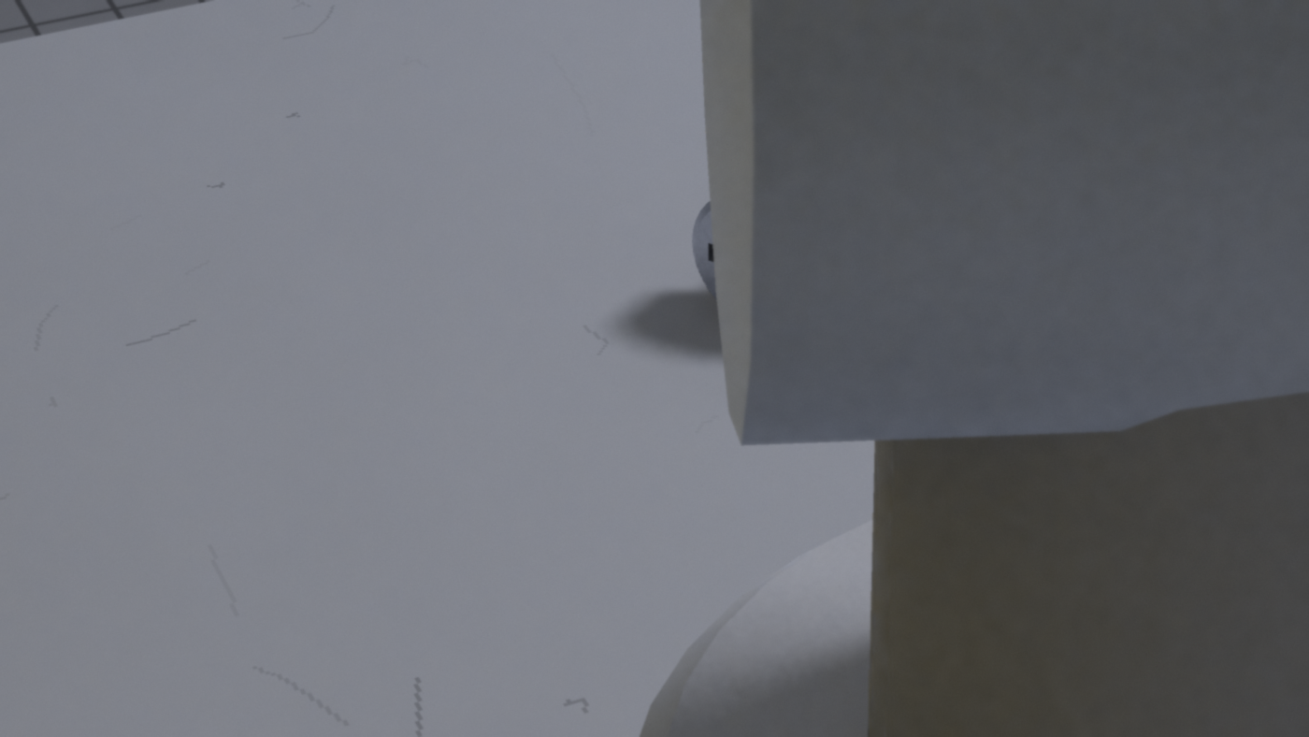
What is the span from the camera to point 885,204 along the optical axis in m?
0.206

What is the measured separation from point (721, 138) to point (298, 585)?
0.496 ft

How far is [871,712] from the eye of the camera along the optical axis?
29.4 centimetres

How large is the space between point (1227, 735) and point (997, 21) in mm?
77

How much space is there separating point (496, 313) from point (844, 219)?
9.28 inches

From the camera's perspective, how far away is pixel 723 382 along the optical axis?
0.422m

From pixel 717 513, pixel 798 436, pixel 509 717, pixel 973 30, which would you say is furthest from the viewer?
pixel 717 513

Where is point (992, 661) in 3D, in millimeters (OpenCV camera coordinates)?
(30, 26, 256)

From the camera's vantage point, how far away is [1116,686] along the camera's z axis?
0.249 metres

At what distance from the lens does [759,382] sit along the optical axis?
22.1cm

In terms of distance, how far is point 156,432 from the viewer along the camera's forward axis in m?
0.414

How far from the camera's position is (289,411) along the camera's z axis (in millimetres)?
418

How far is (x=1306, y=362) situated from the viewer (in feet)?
0.727

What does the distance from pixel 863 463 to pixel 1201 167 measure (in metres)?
0.202

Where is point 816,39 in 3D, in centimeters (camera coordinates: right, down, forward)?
(1.1, -2.2, 19.9)

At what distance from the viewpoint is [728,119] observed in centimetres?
23.5

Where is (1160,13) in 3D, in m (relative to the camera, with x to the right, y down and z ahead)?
(0.034, -0.024, 0.199)

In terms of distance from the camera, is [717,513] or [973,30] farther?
[717,513]

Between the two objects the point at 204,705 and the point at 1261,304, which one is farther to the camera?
the point at 204,705

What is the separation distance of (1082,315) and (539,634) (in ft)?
0.559

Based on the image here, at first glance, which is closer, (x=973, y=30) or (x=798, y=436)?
(x=973, y=30)

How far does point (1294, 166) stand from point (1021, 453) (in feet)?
0.152

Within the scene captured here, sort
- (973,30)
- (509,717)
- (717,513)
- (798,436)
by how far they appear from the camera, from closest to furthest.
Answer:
(973,30) → (798,436) → (509,717) → (717,513)
